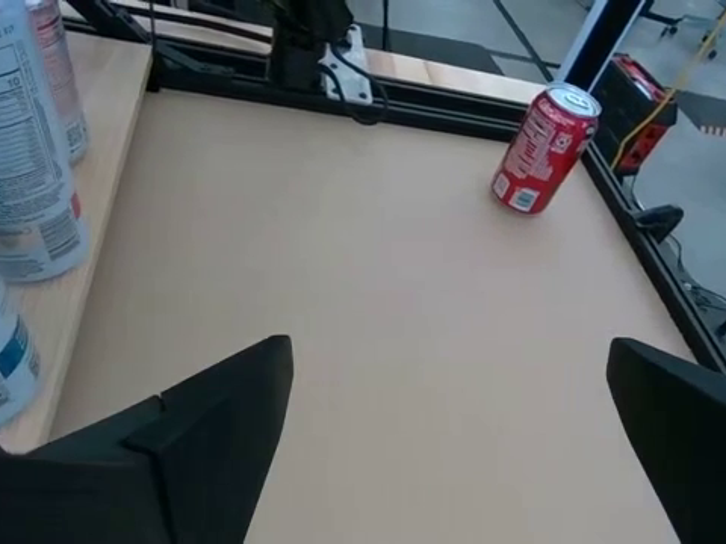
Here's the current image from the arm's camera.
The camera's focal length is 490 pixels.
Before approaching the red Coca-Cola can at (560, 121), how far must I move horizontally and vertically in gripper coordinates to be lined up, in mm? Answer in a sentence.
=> It's 128 mm right and 34 mm up in the gripper's frame.
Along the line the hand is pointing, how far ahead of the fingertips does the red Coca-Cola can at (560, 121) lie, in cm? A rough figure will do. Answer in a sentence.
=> The red Coca-Cola can at (560, 121) lies ahead of the gripper tips, along the gripper axis, by 36 cm.
